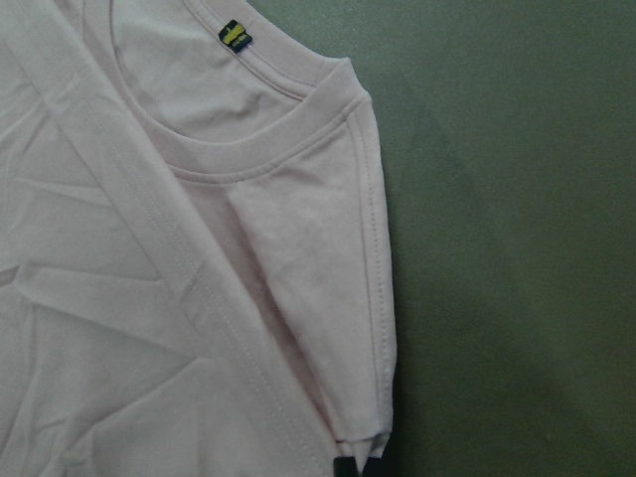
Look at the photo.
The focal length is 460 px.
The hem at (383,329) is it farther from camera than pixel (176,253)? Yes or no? No.
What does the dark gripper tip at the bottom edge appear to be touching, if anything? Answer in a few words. The edge of the pink fabric.
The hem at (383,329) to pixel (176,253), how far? ~10.3 centimeters.
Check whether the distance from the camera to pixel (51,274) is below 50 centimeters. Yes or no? Yes.
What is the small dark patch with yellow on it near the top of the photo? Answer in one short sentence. It looks like a label sewn inside a shirt's collar.
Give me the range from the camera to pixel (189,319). ~21.2 centimeters.
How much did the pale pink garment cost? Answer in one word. Unknown
